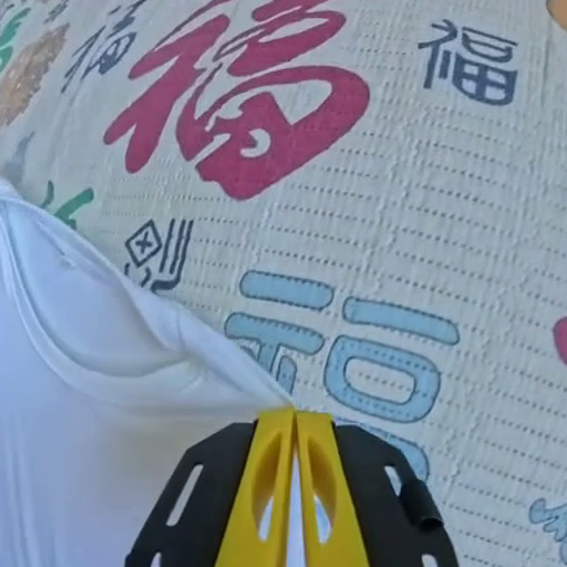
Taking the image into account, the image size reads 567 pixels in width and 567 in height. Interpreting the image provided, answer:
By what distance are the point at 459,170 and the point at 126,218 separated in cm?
20.1

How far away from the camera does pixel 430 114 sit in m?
0.19

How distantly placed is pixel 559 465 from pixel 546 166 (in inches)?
5.97

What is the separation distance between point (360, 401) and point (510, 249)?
10.6cm

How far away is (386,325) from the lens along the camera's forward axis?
17.3 cm

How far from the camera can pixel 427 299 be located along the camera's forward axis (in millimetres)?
170

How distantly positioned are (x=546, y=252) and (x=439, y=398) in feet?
0.30

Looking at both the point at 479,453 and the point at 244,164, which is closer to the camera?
the point at 479,453

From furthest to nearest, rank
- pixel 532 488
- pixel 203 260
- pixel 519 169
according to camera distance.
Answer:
pixel 203 260
pixel 519 169
pixel 532 488

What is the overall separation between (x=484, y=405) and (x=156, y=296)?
0.628 ft

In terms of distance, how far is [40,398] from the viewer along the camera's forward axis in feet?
0.85

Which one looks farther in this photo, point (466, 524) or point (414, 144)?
point (414, 144)

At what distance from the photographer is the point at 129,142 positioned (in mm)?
256

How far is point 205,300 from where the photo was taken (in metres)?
0.21

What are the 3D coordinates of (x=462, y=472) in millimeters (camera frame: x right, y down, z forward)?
(89, 86, 146)

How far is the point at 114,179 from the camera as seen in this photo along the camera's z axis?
25.4cm

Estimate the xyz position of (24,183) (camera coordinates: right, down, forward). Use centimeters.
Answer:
(-24.3, -11.7, 31.2)

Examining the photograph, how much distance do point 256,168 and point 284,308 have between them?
3.29 inches

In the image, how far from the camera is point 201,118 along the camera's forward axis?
23.5 cm

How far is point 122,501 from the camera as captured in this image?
0.22 m

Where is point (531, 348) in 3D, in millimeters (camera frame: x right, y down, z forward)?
(117, 22, 149)

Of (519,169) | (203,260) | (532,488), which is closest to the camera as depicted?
(532,488)

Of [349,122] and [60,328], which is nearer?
[349,122]
